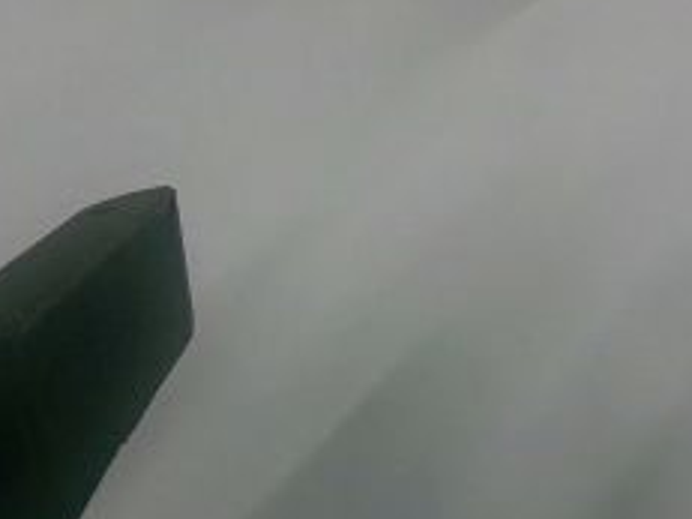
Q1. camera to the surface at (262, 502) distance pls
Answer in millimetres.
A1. About 117 mm.

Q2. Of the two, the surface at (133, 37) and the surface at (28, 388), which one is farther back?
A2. the surface at (133, 37)

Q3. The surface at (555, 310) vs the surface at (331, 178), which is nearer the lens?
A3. The surface at (555, 310), I think.

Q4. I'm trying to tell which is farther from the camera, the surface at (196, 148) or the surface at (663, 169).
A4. The surface at (196, 148) is further away.

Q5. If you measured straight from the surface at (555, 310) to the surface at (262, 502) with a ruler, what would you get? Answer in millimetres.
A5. The distance is about 66 mm.

